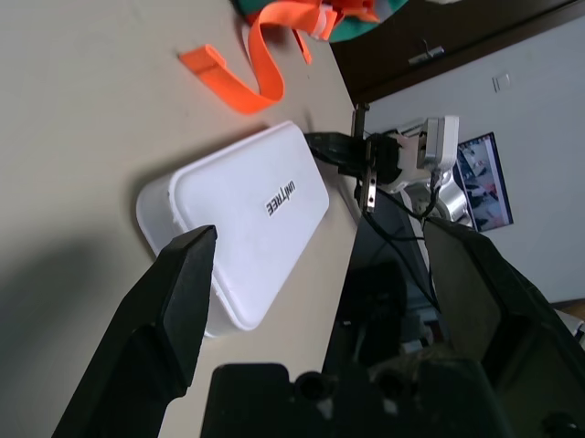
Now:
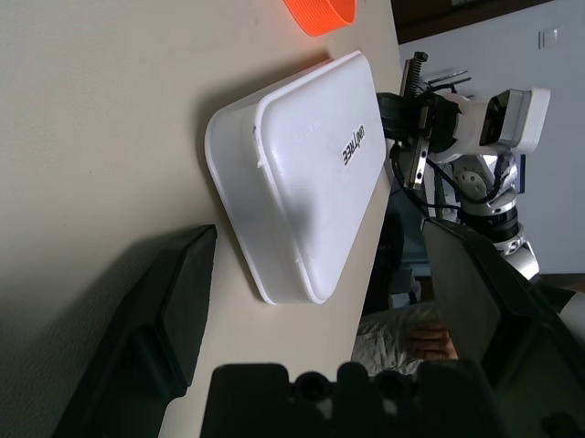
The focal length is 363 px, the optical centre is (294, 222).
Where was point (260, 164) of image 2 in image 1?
[175, 220]
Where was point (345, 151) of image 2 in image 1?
[270, 204]
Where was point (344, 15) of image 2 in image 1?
[271, 95]
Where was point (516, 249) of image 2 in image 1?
hidden
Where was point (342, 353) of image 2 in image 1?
hidden
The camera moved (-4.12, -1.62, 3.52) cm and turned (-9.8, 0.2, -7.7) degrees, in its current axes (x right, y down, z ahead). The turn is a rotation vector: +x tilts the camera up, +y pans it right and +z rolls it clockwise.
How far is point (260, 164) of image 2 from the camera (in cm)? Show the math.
Match in image 1: (175, 220)
Lens distortion: small
Corrected for the turn = (175, 220) rotated by (9.8, -0.2, 7.7) degrees = (177, 141)
Parallax in x = 177 - 260 = -83 px
Pixels from centre = 177 - 294 = -117 px
Depth = (focal length × move right - pixels from centre × move ahead) / parallax = (363 × (-4.12) - (-117) × 3.52) / (-83) = (-1495.56 - (-411.84)) / (-83) = -1083.72 / (-83) = 13.1 cm
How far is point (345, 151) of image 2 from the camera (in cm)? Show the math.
Match in image 1: (270, 204)
Lens distortion: small
Corrected for the turn = (270, 204) rotated by (9.8, -0.2, 7.7) degrees = (275, 138)
Parallax in x = 275 - 345 = -70 px
Pixels from centre = 275 - 294 = -19 px
Depth = (focal length × move right - pixels from centre × move ahead) / parallax = (363 × (-4.12) - (-19) × 3.52) / (-70) = (-1495.56 - (-66.88)) / (-70) = -1428.68 / (-70) = 20.4 cm
